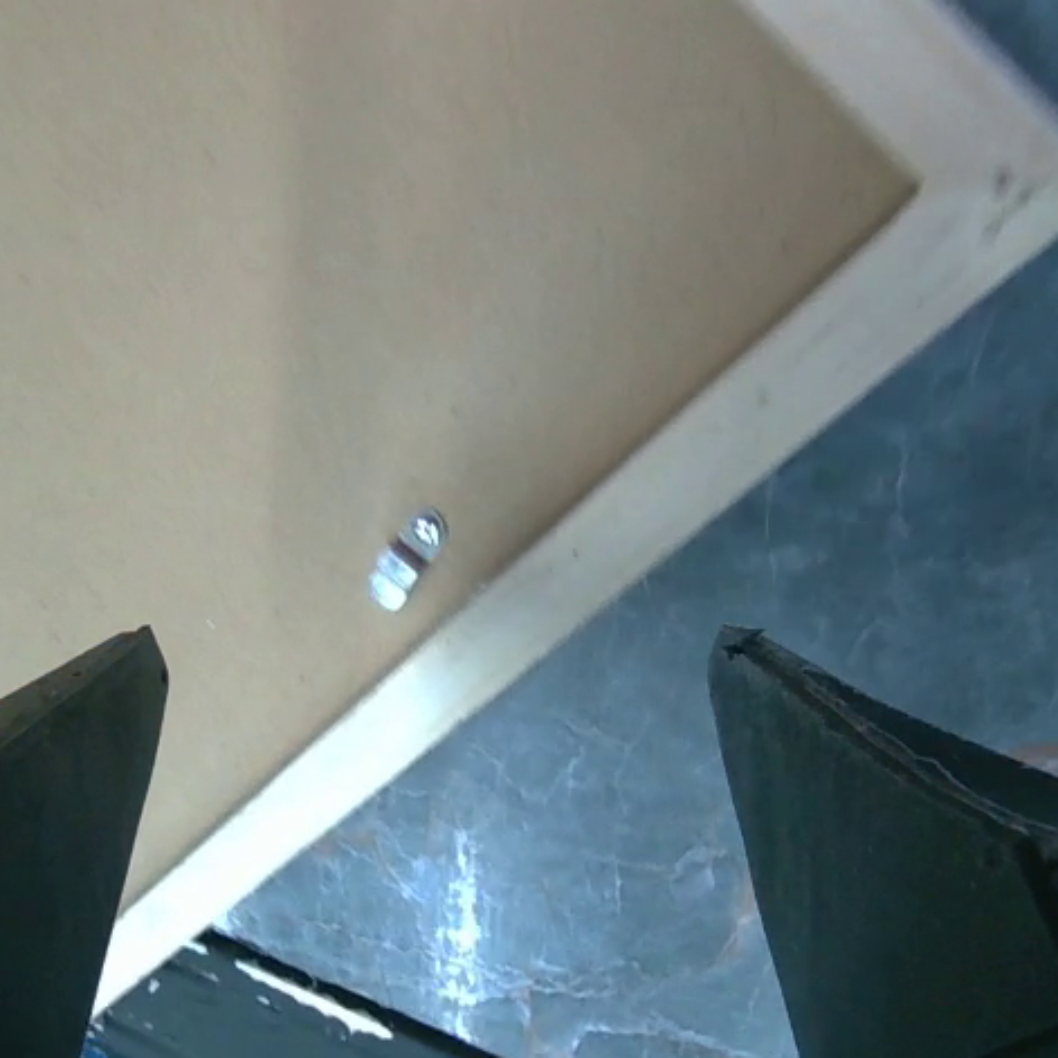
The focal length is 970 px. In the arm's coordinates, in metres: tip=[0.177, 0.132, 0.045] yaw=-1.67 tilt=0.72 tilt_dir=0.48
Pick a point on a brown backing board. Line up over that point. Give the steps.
Brown backing board: at (30, 304)
Going straight down, the gripper lands at: (522, 578)
Offset right in the image ≈ -0.118 m
Offset up in the image ≈ 0.048 m
Image right, in the arm's axes = (cos(yaw), sin(yaw)) = (cos(-1.67), sin(-1.67)) = (-0.099, -0.995)
Image up, in the arm's axes = (-sin(yaw), cos(yaw)) = (0.995, -0.099)
Move = offset right · image right + offset up · image up = -0.118 · (-0.099, -0.995) + 0.048 · (0.995, -0.099) = (0.059, 0.113) m
New position = tip + move = (0.177, 0.132) + (0.059, 0.113) = (0.236, 0.245) m
Length of the move = √(0.059² + 0.113²) = 0.127 m
Lined up before the move (within 0.02 m)? 0.127 ≥ 0.02, so no
